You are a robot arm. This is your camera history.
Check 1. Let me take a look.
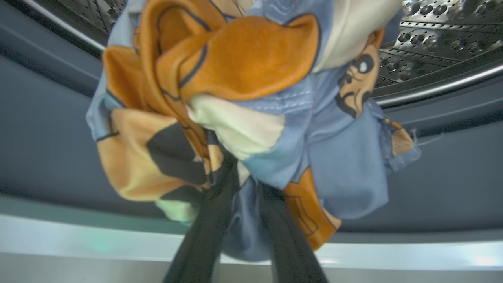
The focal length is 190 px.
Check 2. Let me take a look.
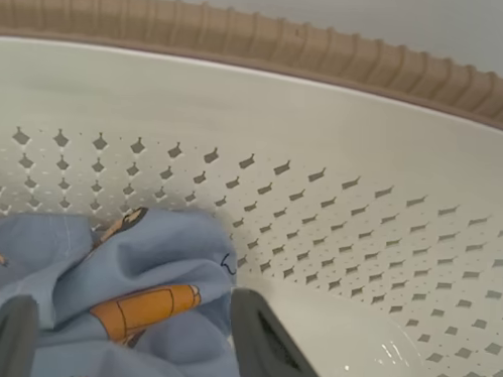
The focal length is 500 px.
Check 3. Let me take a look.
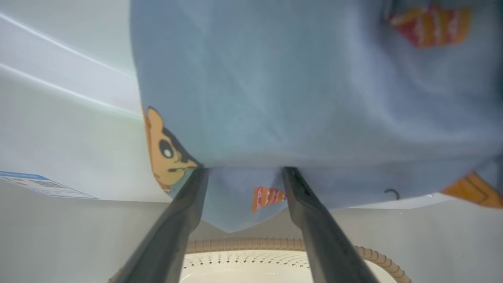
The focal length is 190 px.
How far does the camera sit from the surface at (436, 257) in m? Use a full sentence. The scene depth at the surface at (436, 257) is 0.327 m.
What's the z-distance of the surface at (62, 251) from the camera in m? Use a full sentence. The surface at (62, 251) sits 0.270 m from the camera.
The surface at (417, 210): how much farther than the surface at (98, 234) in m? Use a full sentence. The distance from the camera to the surface at (417, 210) exceeds that to the surface at (98, 234) by 0.080 m.
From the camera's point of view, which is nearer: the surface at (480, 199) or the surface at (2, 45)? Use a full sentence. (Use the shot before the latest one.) Between the surface at (480, 199) and the surface at (2, 45), the lens is nearest to the surface at (2, 45).
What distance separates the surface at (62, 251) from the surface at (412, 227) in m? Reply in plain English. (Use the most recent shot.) Straight-line distance, the surface at (62, 251) to the surface at (412, 227): 0.605 m.
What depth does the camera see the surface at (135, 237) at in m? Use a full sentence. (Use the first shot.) Looking through the camera, the surface at (135, 237) is about 0.145 m away.
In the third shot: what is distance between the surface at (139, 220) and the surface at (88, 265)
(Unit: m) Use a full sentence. The distance from the surface at (139, 220) to the surface at (88, 265) is 0.092 m.
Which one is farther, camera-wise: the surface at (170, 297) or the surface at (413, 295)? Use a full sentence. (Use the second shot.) Of the two, the surface at (170, 297) and the surface at (413, 295), the farther is the surface at (413, 295).
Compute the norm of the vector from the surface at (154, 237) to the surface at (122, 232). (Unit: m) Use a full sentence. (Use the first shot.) In the real scene, the surface at (154, 237) and the surface at (122, 232) are separated by 0.024 m, point to point.
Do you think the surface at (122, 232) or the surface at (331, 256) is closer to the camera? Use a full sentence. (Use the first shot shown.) Of the surface at (122, 232) and the surface at (331, 256), the shallower in depth is the surface at (122, 232).
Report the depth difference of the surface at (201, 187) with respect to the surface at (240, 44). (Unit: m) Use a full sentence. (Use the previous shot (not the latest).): Measured from the camera, the surface at (201, 187) sits behind the surface at (240, 44) by 0.056 m.
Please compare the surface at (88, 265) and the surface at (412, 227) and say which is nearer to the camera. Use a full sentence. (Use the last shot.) The surface at (88, 265) and the surface at (412, 227) differ in depth, and the closer of them is the surface at (88, 265).
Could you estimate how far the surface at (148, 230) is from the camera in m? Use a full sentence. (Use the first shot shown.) The surface at (148, 230) appears at a camera distance of 0.145 m.
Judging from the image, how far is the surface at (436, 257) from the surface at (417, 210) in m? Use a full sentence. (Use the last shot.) The real-world distance between the surface at (436, 257) and the surface at (417, 210) is approximately 0.085 m.
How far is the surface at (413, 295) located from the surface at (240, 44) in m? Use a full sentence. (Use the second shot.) Measured in 3D, the distance from the surface at (413, 295) to the surface at (240, 44) is 0.169 m.
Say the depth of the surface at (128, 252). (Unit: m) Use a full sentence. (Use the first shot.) The surface at (128, 252) is at a depth of 0.145 m.
